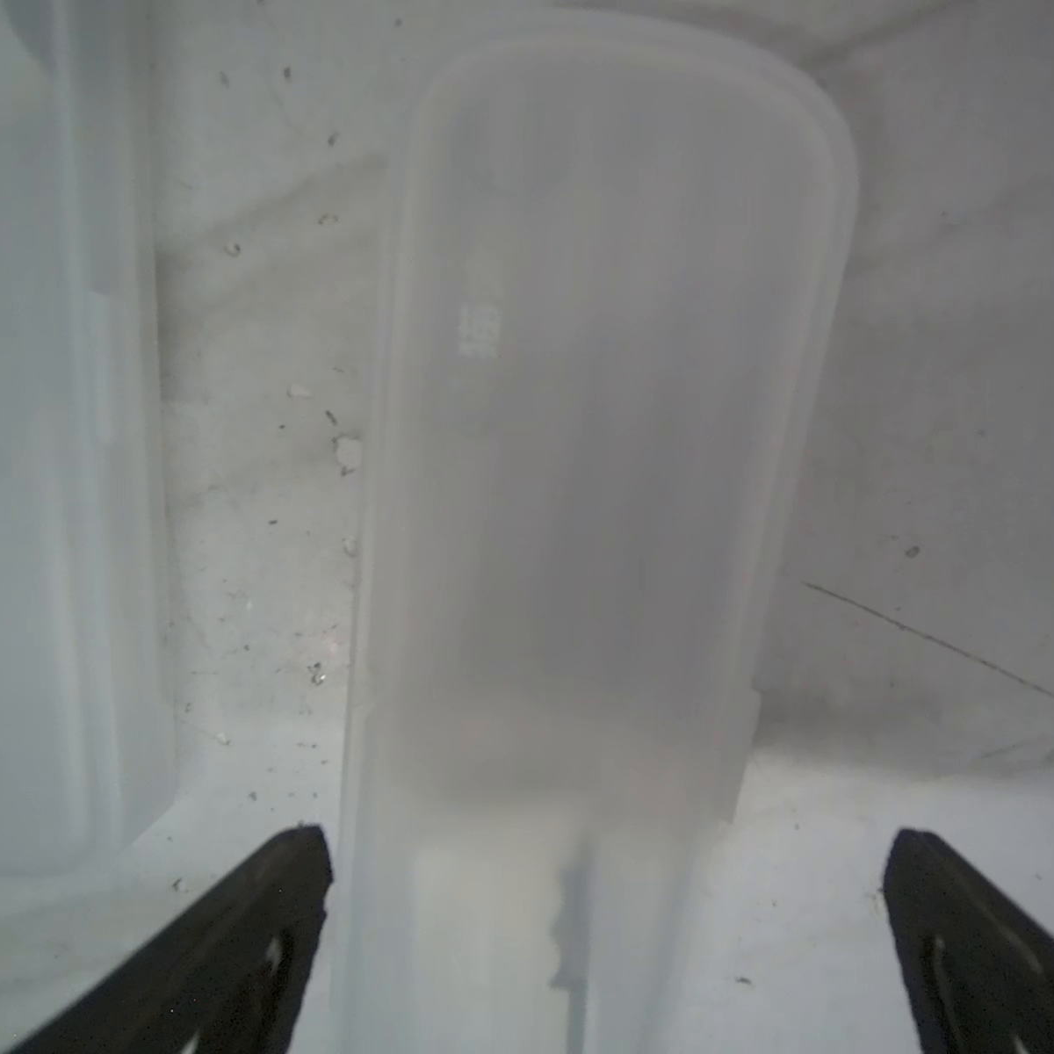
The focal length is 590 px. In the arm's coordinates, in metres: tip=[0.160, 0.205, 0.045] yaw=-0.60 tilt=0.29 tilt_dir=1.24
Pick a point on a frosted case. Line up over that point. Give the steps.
Frosted case: at (626, 177)
Going straight down, the gripper lands at: (628, 744)
Error right in the picture ≈ 0.000 m
Error up in the picture ≈ 0.105 m
Picture right, in the arm's axes = (cos(yaw), sin(yaw)) = (cos(-0.60), sin(-0.60)) = (0.825, -0.565)
Picture up, in the arm's axes = (-sin(yaw), cos(yaw)) = (0.565, 0.825)
Move = error right × picture right + error up × picture up = 0.000 × (0.825, -0.565) + 0.105 × (0.565, 0.825) = (0.059, 0.087) m
Goal = tip + move = (0.160, 0.205) + (0.059, 0.087) = (0.219, 0.292) m
Length of the move = √(0.059² + 0.087²) = 0.105 m
Lined up before moving (within 0.02 m)? 0.105 ≥ 0.02, so no
